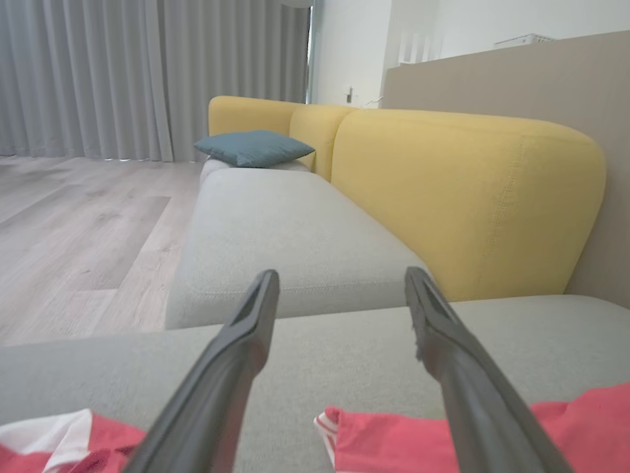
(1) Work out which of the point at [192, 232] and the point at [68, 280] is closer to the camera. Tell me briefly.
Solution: That's the point at [192, 232].
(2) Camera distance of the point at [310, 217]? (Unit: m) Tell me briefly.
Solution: The depth is 0.889 metres.
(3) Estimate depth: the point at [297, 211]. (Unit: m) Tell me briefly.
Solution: The camera is 0.940 metres from the point at [297, 211].
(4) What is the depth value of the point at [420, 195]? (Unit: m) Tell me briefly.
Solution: 0.842 metres, roughly.
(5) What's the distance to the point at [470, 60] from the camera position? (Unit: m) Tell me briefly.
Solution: Approximately 1.102 metres.
